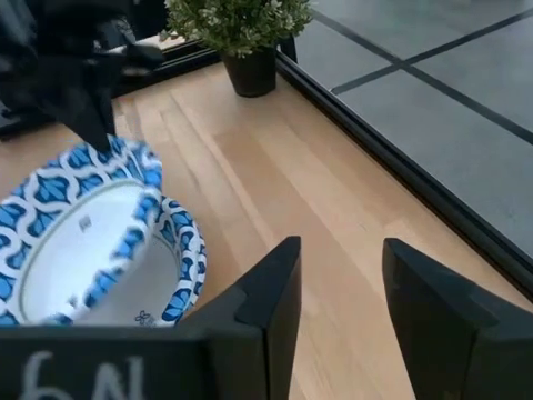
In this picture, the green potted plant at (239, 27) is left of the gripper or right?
left

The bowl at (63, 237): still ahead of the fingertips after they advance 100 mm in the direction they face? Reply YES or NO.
YES

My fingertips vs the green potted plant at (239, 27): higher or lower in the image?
lower

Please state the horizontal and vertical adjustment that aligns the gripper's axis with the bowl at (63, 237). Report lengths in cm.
left by 22.0 cm / down by 8.4 cm

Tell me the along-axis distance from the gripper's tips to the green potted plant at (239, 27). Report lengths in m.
0.370 m

